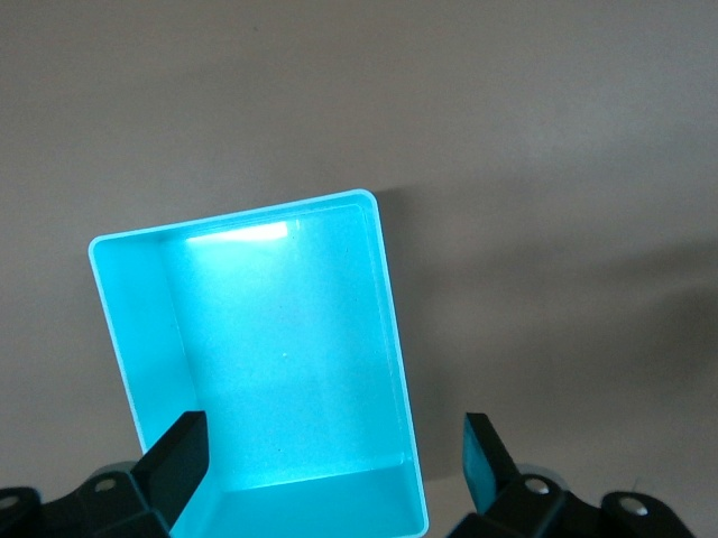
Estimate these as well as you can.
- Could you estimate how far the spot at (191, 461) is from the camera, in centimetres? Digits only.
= 13.9
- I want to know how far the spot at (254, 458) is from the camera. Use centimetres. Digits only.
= 49.0
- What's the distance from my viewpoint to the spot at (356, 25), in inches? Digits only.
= 16.5
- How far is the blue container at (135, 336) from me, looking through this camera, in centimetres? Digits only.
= 39.2
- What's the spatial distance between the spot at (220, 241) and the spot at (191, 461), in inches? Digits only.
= 13.3
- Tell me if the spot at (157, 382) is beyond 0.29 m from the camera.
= Yes.
